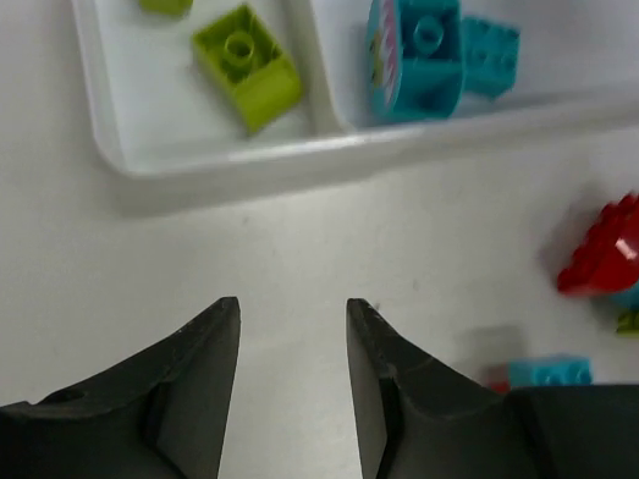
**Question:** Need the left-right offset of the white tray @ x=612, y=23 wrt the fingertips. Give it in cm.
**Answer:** 18.2 to the right

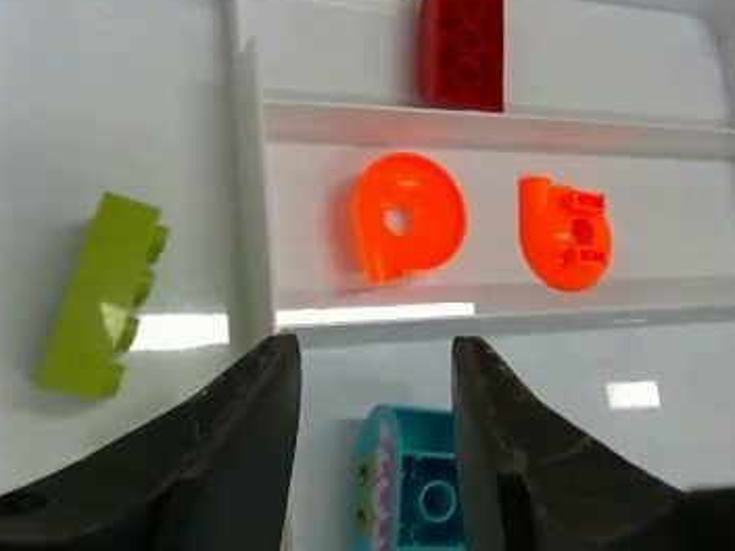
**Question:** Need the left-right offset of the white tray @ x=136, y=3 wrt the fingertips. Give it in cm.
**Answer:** 10.0 to the left

